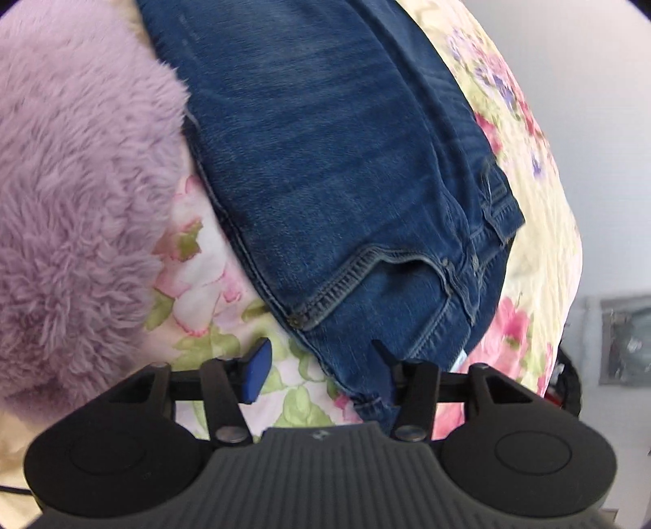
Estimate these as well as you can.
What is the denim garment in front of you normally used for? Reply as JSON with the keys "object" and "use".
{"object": "denim garment", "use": "worn as clothing on the lower body"}
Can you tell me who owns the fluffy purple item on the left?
No, I can't tell who owns it from what I can see.
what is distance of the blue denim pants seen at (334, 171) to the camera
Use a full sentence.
From the viewpoint of this photo, the blue denim pants seen at (334, 171) is 197 mm away.
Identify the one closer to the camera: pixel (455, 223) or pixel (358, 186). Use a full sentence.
For pixel (455, 223) versus pixel (358, 186), closer to the camera is pixel (358, 186).
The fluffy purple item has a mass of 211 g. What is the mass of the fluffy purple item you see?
The fluffy purple item has a mass of 211 g.
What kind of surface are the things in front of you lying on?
They are lying on cream-coloured fabric with a pink and green floral print, which looks like bedding.
